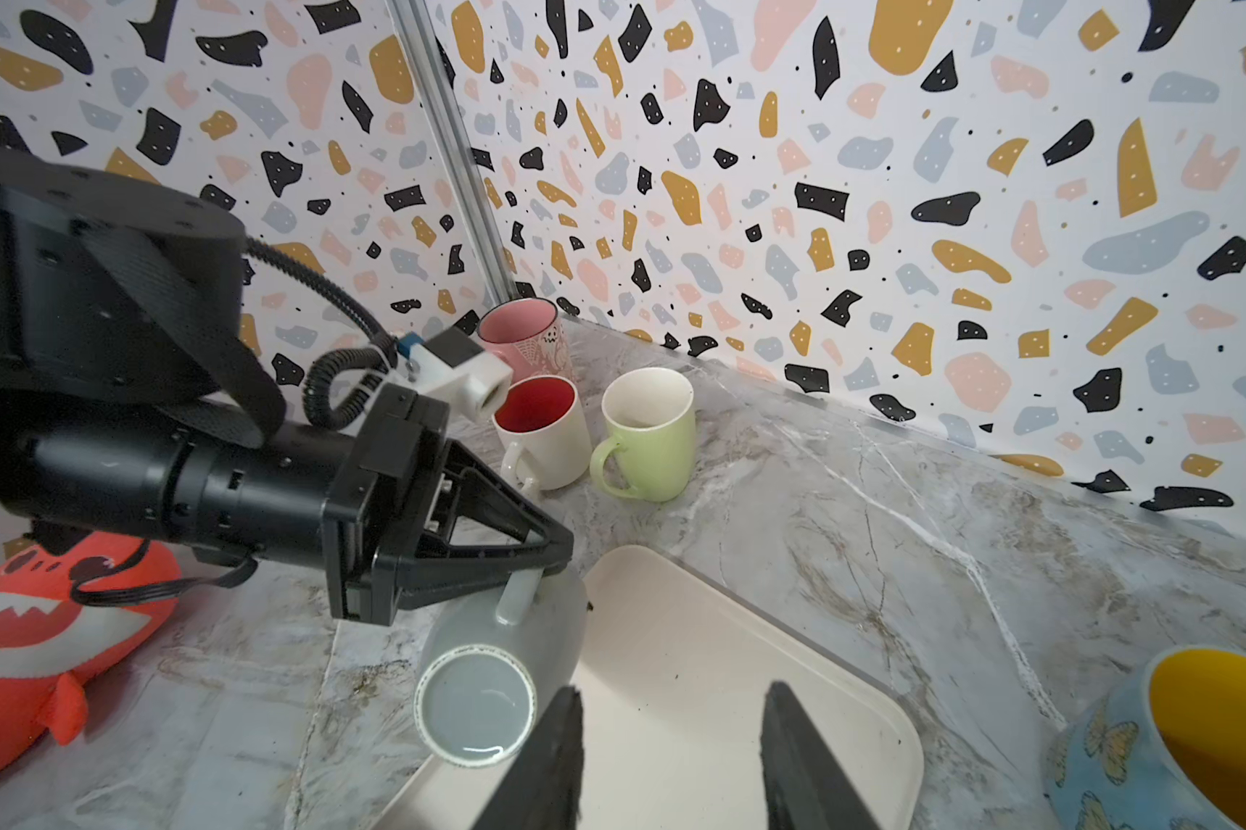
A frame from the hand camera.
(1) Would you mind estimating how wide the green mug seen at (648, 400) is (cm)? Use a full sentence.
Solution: The width of the green mug seen at (648, 400) is 8.0 cm.
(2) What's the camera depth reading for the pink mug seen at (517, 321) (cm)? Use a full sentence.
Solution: From where the picture was taken, the pink mug seen at (517, 321) is about 54.9 cm away.
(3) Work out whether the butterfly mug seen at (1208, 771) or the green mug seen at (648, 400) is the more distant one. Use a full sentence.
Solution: Between the butterfly mug seen at (1208, 771) and the green mug seen at (648, 400), the greater distance from the camera belongs to the green mug.
